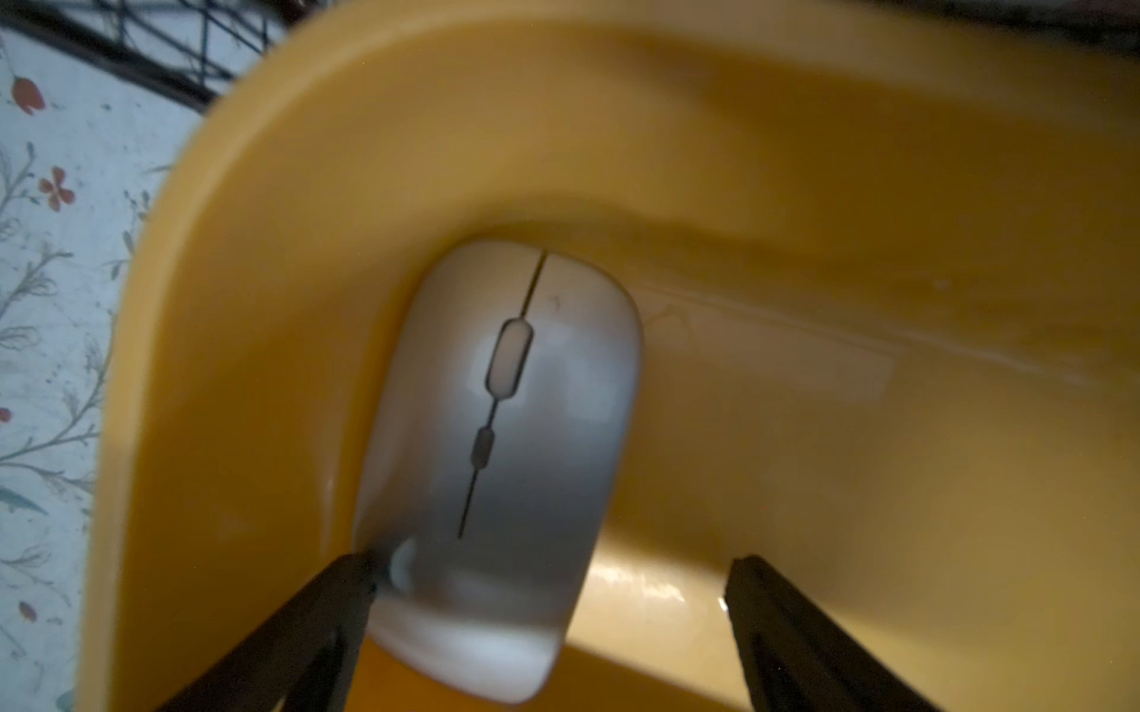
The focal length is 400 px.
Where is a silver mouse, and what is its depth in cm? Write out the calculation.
Position in the image: (500, 423)
Opposite edges: (434, 677), (547, 252)
Size in the image = √((547 - 434)² + (677 - 252)²) = 440 px
Physical size ≈ 9.9 cm
Depth = focal length · physical size / size in the image = 400 · 9.9 / 440 = 9.0 cm
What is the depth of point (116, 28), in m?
0.111
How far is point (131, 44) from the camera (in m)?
0.111
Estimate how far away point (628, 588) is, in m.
0.111
